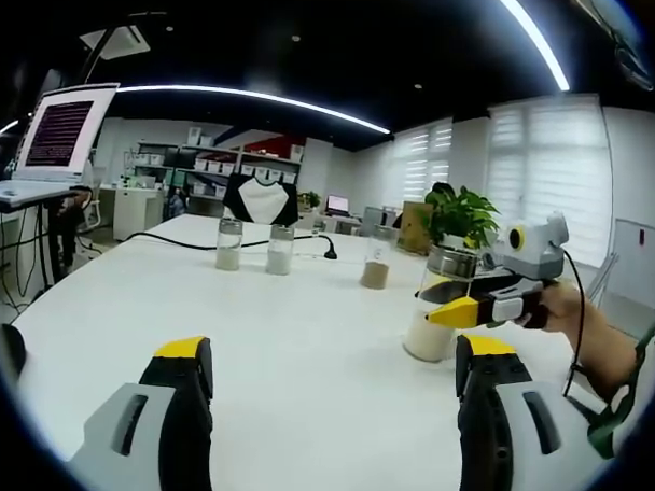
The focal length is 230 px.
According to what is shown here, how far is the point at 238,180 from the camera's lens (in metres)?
1.195

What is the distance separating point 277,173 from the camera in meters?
4.733

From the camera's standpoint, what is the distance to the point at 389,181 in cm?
409.0

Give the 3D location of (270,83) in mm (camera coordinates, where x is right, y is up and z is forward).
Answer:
(-956, 2640, 2936)

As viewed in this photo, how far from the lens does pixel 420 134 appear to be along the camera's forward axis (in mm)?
3331

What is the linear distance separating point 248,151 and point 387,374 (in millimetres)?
5190

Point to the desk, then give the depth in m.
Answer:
[307,339], 0.226 m

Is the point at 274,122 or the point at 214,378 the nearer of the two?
the point at 214,378

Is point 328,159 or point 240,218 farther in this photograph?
point 328,159

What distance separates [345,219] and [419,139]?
1972mm

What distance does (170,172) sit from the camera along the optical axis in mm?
2872

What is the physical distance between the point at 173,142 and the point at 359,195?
14.722 ft

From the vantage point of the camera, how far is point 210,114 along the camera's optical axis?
3984mm

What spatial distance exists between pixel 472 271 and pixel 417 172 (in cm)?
368.2

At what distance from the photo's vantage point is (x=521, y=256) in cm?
17.9

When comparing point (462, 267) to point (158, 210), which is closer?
point (462, 267)

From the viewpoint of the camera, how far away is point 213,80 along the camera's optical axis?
8.806ft

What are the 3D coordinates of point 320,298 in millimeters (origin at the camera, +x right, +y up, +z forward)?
(-11, -82, 342)
